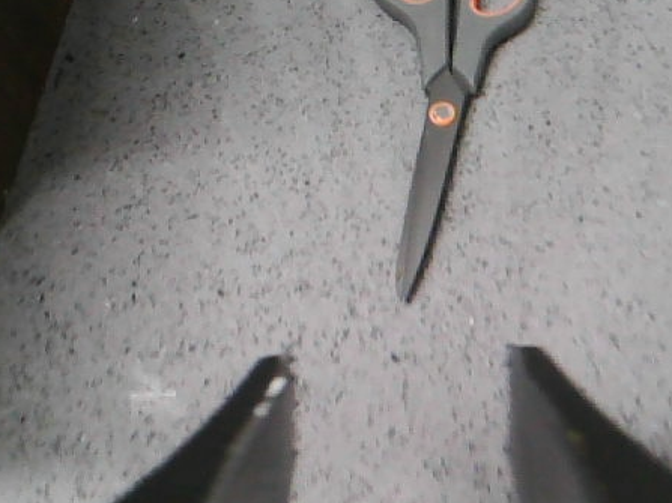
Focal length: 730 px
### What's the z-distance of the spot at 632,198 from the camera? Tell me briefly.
Relative to the camera, the spot at 632,198 sits at a depth of 27 cm.

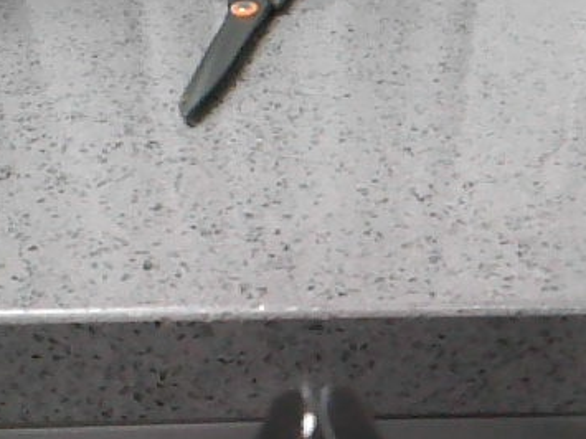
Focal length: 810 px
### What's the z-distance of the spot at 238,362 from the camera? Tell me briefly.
Relative to the camera, the spot at 238,362 sits at a depth of 20 cm.

